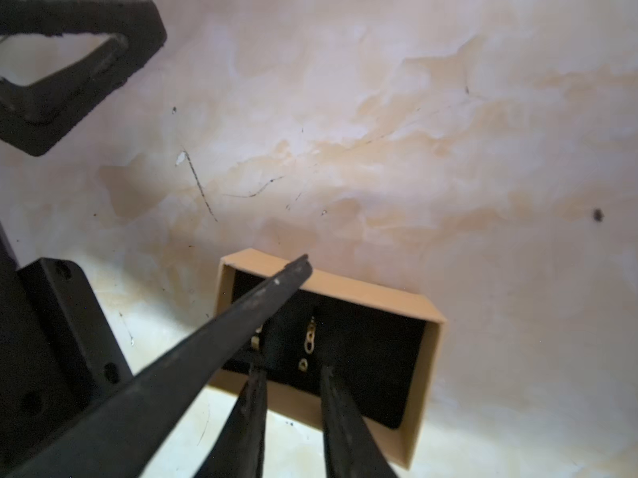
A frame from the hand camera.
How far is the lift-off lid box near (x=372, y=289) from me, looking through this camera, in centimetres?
Roughly 10.7 cm from the viewpoint.
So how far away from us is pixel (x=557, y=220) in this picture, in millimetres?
Its depth is about 107 mm.
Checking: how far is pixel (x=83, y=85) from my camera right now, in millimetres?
93 mm or so.
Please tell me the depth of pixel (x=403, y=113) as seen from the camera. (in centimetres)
10.9 cm, roughly.
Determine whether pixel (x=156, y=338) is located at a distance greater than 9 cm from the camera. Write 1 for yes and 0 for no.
1
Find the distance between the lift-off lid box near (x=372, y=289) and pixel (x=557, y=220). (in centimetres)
7.1 cm or so.
